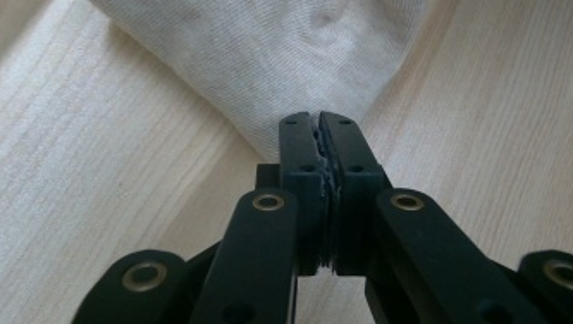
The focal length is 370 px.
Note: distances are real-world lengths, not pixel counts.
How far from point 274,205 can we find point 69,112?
0.078m

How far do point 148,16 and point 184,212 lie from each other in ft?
0.183

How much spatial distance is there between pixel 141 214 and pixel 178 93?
0.039 meters

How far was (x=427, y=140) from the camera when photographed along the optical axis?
0.441ft

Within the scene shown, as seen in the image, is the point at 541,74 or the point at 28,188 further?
the point at 541,74

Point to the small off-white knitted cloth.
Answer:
[267,38]

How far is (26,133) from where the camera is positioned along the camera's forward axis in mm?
107

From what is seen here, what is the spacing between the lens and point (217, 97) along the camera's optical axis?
0.373 feet

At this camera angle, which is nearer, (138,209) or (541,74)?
(138,209)

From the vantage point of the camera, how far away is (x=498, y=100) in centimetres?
14.4

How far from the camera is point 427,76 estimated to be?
139 mm

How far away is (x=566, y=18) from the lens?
0.159m

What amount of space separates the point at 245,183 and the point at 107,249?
4.3 cm

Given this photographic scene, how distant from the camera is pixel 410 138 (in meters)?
0.133

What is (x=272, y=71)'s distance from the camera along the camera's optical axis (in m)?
0.102

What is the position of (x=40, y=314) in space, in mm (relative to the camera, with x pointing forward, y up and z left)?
(100, -41, 66)

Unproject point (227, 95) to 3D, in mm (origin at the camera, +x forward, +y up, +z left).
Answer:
(109, 19, 17)
